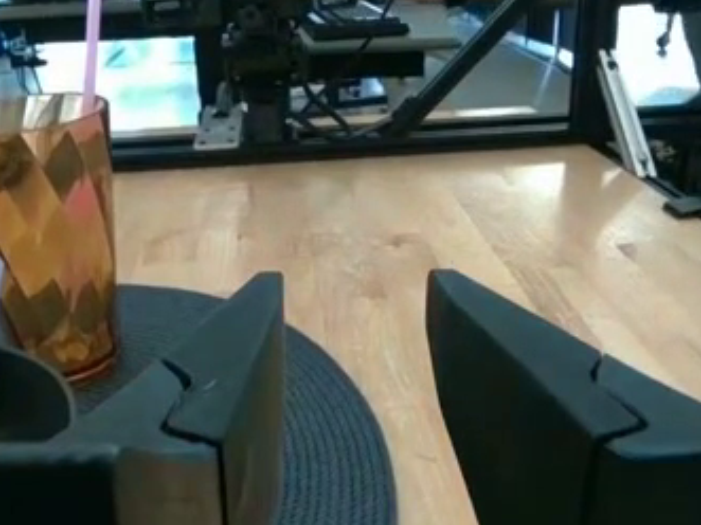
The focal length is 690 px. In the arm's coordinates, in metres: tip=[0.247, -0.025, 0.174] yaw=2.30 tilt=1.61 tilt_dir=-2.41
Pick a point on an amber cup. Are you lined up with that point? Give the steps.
Amber cup: at (24, 145)
Spot straight below the gripper: below the image
Offset right in the image ≈ -0.142 m
Offset up in the image ≈ 0.228 m
Image right, in the arm's axes = (cos(yaw), sin(yaw)) = (cos(2.30), sin(2.30)) = (-0.666, 0.746)
Image up, in the arm's axes = (-sin(yaw), cos(yaw)) = (-0.746, -0.666)
Move = offset right · image right + offset up · image up = -0.142 · (-0.666, 0.746) + 0.228 · (-0.746, -0.666) = (-0.076, -0.258) m
Goal = tip + move = (0.247, -0.025) + (-0.076, -0.258) = (0.171, -0.283) m
Distance to move = √((-0.076)² + (-0.258)²) = 0.269 m
Lined up (within 0.02 m)? 0.269 ≥ 0.02, so no
